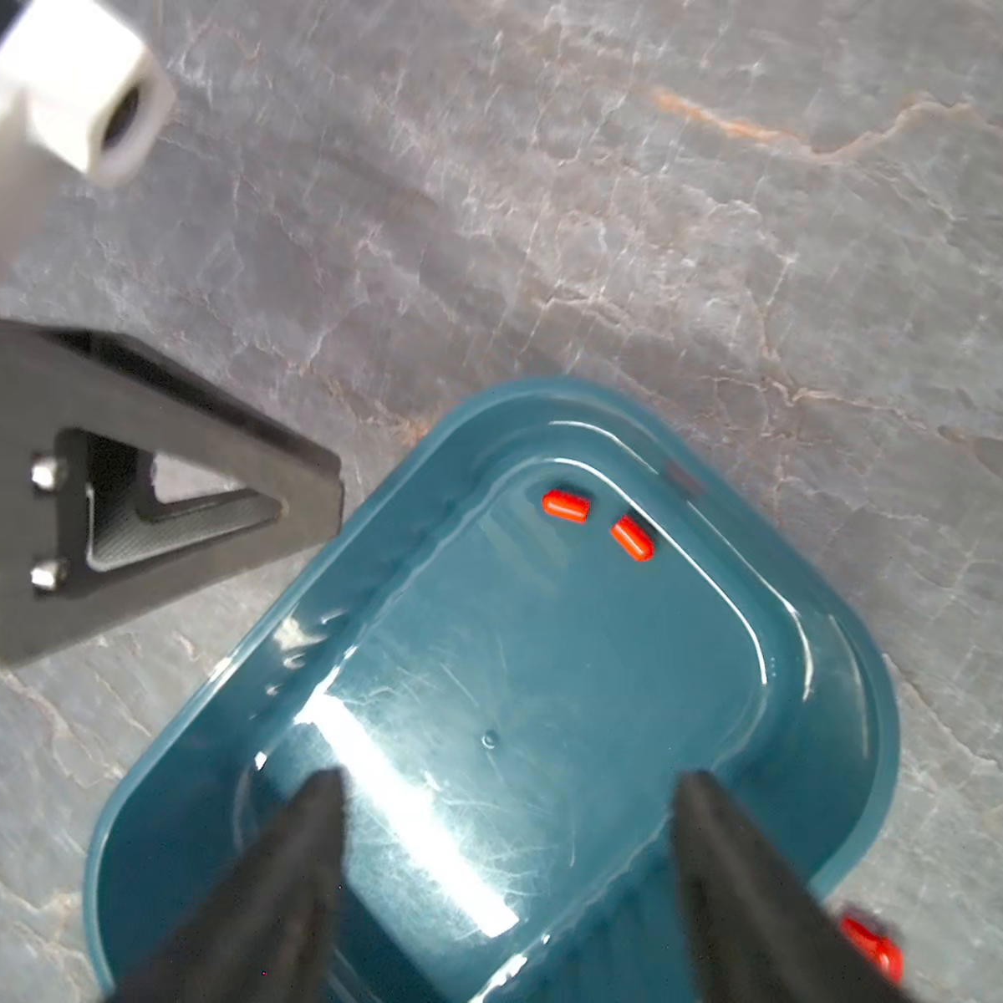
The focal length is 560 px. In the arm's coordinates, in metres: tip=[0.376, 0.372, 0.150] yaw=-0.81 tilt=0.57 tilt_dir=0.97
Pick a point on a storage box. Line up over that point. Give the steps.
Storage box: at (523, 695)
Where the gripper would land: (547, 659)
Error right in the picture ≈ -0.010 m
Error up in the picture ≈ -0.013 m
Picture right, in the arm's axes = (cos(yaw), sin(yaw)) = (cos(-0.81), sin(-0.81)) = (0.689, -0.724)
Picture up, in the arm's axes = (-sin(yaw), cos(yaw)) = (0.724, 0.689)
Move = error right · picture right + error up · picture up = -0.010 · (0.689, -0.724) + (-0.013) · (0.724, 0.689) = (-0.016, -0.002) m
Target = tip + move = (0.376, 0.372) + (-0.016, -0.002) = (0.360, 0.370) m
Length of the move = √((-0.016)² + (-0.002)²) = 0.016 m
Already lined up (within 0.02 m)? 0.016 < 0.02, so yes
